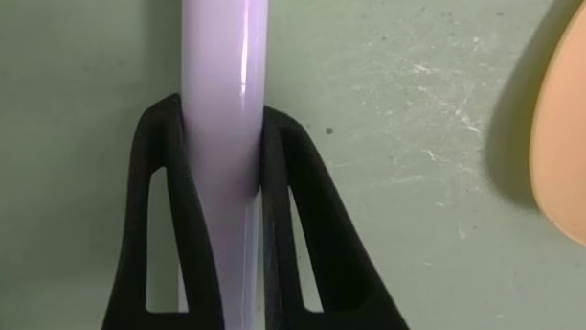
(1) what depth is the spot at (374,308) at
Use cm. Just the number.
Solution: 10.2
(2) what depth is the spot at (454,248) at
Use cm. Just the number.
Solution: 14.7
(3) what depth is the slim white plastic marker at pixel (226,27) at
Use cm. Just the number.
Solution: 13.2
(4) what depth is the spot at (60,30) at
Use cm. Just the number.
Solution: 11.6
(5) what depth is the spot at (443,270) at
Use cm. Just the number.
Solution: 14.8
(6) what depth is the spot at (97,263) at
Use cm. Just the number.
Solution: 13.2
